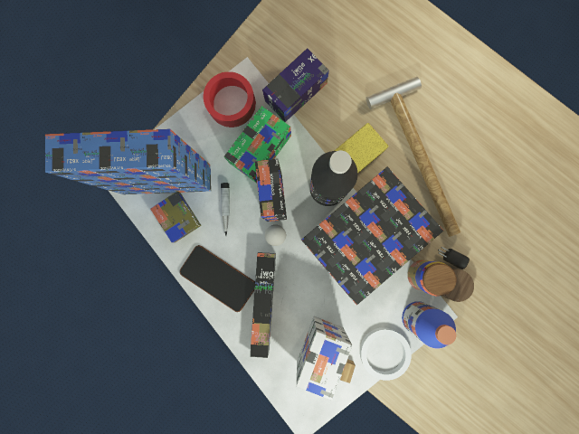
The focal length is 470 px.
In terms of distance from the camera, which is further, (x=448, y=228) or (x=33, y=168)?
(x=33, y=168)

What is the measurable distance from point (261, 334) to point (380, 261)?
0.873ft

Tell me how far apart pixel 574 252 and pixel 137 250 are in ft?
4.814

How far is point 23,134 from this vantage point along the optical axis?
1.865 metres

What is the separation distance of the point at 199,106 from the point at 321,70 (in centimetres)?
26.6

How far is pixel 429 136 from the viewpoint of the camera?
956 mm

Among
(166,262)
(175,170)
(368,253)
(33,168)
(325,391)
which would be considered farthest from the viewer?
(33,168)

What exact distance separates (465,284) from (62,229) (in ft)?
5.092

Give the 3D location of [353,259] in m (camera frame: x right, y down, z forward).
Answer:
(0.121, 0.081, 0.881)

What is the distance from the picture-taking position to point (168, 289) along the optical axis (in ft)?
5.946

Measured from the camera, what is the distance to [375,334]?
35.76 inches

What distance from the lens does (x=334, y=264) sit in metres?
0.882

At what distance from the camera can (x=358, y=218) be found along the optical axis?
2.906 ft

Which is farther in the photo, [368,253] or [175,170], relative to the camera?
[368,253]

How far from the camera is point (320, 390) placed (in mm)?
763

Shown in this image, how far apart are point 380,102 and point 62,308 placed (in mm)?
1503

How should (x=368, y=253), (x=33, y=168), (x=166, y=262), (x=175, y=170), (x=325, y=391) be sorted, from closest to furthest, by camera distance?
(x=175, y=170) < (x=325, y=391) < (x=368, y=253) < (x=166, y=262) < (x=33, y=168)

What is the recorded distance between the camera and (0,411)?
179.9cm

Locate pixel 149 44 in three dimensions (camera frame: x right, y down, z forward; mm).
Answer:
(-563, -694, 1875)

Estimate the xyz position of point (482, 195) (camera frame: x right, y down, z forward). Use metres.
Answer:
(0.392, -0.043, 0.946)

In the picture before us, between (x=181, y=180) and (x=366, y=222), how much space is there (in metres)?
0.351

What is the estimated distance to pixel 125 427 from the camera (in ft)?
5.854

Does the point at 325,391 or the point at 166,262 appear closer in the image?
the point at 325,391
